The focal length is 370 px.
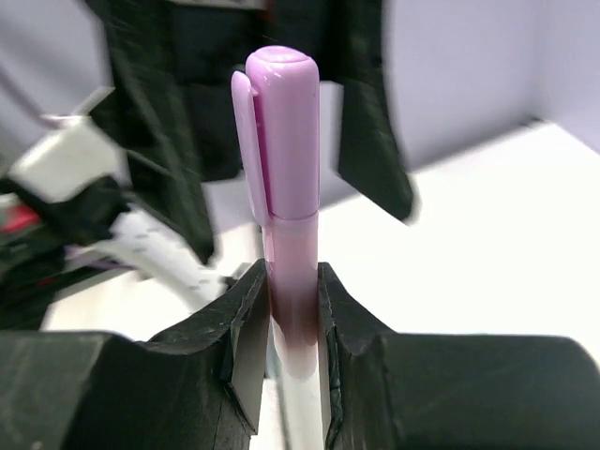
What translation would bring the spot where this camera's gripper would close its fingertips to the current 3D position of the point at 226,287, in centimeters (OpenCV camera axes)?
(-12.9, 8.8, 45.5)

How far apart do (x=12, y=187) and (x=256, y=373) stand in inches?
16.86

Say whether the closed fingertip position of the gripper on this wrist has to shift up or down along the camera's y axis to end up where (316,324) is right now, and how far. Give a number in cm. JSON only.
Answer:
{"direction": "down", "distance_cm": 1.8}

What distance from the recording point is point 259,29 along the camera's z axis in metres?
0.186

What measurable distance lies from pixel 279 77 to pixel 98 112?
268 millimetres

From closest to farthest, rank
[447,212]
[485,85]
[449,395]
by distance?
[449,395], [447,212], [485,85]

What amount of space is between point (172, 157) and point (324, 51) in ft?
0.359

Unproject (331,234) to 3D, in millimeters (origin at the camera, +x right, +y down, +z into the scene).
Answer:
(50, 27, 804)

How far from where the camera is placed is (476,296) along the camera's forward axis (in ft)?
1.977

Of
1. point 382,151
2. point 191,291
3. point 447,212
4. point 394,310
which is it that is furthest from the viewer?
point 447,212

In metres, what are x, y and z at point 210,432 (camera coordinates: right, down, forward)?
(-0.019, 0.040, 0.069)

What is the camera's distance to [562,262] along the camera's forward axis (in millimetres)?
591

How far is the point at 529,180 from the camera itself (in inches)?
28.34

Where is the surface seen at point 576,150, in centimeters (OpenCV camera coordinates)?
(53.8, -14.4, 73.0)

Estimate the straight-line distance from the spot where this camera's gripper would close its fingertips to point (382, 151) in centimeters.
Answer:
6.8

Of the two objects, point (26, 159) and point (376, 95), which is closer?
point (376, 95)

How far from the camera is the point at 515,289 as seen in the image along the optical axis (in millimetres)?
589

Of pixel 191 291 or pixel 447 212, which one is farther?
pixel 447 212

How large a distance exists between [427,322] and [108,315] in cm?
72.4

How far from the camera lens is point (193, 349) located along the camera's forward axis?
0.201 ft

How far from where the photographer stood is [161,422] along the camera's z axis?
50 millimetres

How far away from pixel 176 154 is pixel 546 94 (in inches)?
35.53

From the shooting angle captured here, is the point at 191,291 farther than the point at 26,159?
Yes

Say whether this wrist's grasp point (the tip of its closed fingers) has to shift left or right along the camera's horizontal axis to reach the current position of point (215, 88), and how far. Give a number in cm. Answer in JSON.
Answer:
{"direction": "left", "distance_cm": 4.1}

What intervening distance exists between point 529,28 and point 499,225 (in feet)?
1.324

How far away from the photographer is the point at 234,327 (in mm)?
82

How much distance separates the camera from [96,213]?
465mm
